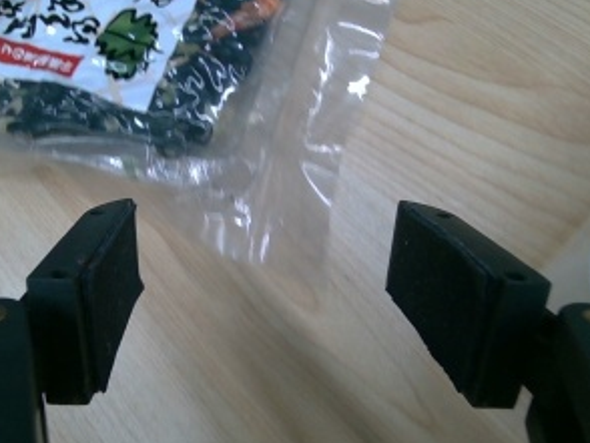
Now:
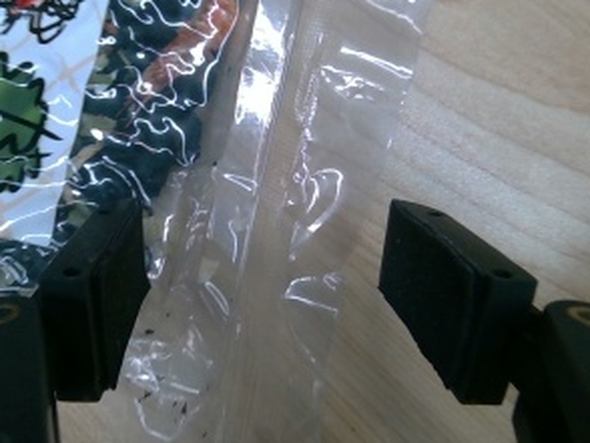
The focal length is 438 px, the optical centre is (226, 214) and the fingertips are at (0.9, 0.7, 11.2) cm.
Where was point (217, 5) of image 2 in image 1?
out of view
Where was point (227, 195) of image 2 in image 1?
[266, 98]
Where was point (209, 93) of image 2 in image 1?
[259, 40]
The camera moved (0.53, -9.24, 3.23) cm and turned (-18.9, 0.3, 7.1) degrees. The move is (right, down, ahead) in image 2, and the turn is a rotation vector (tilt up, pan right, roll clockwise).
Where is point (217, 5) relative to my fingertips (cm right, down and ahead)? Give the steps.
Match in image 1: out of view, so can't triangulate
Estimated depth ≈ 11.8 cm
Right of the camera = (x - centre x) * depth / focal length = (217 - 226) * 11.8 / 438 = -0.2 cm
Down from the camera = (y - centre y) * depth / focal length = (5 - 214) * 11.8 / 438 = -5.6 cm
From the fingertips = (right, down, depth) - fingertips = (-0.2, -5.6, 11.8) - (0.9, 0.7, 11.2) = (-1.1, -6.3, 0.6) cm
Would the fingertips close on that exact spot? no
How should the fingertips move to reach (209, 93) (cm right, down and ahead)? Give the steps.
Match in image 1: (259, 40)
Lens distortion: small
With the camera's turn undone = (259, 40) rotated by (18.9, -0.3, -7.1) degrees = (227, -164)
Disparity in y = -164 - 93 = -257 px
Pixels from centre = -164 - 214 = -378 px
Depth = (focal length * move down - pixels from centre * move ahead) / disparity = (438 * (-9.24) - (-378) * 3.23) / (-257) = (-4047.12 - (-1220.94)) / (-257) = -2826.18 / (-257) = 11.0 cm
Right of the camera = (x - centre x) * depth / focal length = (209 - 226) * 11.0 / 438 = -0.4 cm
Down from the camera = (y - centre y) * depth / focal length = (93 - 214) * 11.0 / 438 = -3.0 cm
From the fingertips = (right, down, depth) - fingertips = (-0.4, -3.0, 11.0) - (0.9, 0.7, 11.2) = (-1.3, -3.7, -0.2) cm
Would the fingertips close on that exact spot? no
